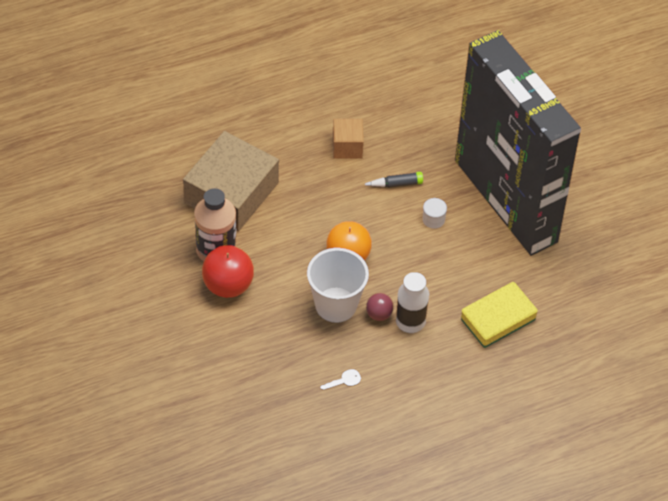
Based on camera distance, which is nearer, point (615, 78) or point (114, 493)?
point (114, 493)

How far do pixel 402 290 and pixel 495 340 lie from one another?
0.517 feet

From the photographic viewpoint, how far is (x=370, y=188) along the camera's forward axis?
3.159 meters

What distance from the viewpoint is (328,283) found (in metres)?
3.039

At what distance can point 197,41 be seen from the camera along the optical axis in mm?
3315

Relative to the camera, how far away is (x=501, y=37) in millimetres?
2977

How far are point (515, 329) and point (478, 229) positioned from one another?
184 mm

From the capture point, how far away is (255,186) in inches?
121.27

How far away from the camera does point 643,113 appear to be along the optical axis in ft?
10.687

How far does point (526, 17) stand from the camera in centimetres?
336.3

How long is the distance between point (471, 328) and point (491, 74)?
14.21 inches

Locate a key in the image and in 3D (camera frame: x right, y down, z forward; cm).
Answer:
[346,379], at (1.7, 18.0, 296.2)

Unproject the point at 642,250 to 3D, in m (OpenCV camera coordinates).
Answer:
(0.453, 0.001, 3.107)

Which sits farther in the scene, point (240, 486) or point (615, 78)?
point (615, 78)

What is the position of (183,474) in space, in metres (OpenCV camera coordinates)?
(-0.204, 0.304, 2.870)

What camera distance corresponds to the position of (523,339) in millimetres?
3012

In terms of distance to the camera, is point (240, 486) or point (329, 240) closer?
point (240, 486)

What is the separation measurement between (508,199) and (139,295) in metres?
0.552

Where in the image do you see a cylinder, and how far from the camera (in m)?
[434, 213], 3.097 m
